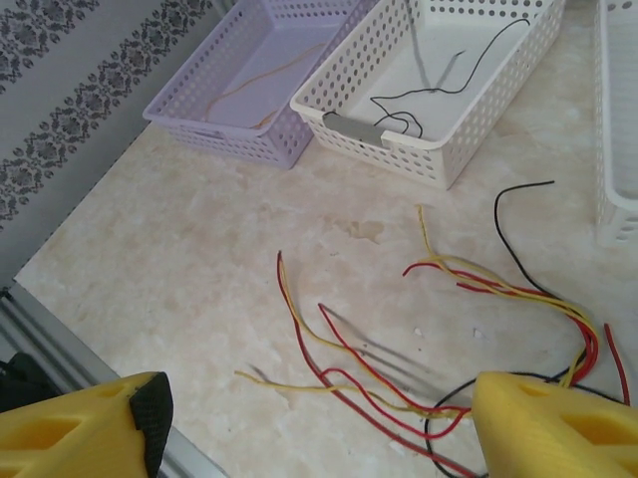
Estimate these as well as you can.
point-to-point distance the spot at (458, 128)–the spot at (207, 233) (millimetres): 334
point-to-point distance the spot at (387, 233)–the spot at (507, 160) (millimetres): 151
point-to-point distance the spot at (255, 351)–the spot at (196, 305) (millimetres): 106
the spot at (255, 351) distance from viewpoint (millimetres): 408
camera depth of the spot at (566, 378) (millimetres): 293
